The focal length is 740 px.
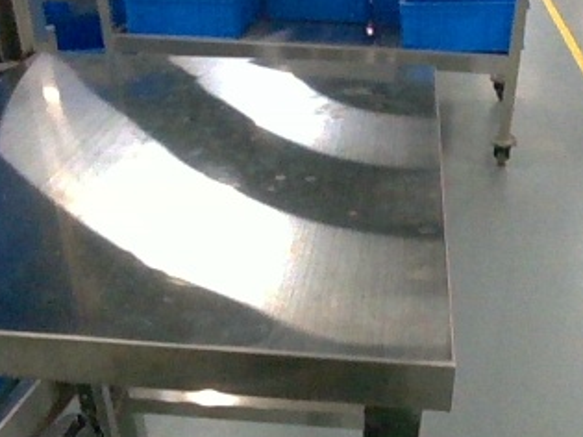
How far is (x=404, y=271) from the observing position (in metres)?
0.53

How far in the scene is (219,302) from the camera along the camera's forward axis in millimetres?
495

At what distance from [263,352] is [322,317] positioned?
0.05 meters

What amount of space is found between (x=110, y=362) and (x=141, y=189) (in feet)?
0.75

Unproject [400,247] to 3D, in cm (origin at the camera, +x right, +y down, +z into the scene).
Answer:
(8.2, 2.2, 55.8)

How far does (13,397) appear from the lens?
3.839 feet

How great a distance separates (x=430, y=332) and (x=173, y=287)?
178 mm

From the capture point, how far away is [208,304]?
1.616ft

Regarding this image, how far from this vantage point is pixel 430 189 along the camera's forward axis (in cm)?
65.3

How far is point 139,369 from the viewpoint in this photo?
464 millimetres

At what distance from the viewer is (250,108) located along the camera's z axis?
854 mm

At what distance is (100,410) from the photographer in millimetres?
1319

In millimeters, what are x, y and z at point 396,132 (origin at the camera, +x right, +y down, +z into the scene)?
(110, -89, 781)

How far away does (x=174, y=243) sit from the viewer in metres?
0.57

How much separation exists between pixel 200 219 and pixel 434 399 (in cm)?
25.6

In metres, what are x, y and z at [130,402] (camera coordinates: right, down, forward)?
(-0.283, 0.326, 1.306)

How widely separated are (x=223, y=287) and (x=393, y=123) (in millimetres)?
365

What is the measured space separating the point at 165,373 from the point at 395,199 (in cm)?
26.8

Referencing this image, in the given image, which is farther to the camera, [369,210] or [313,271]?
[369,210]
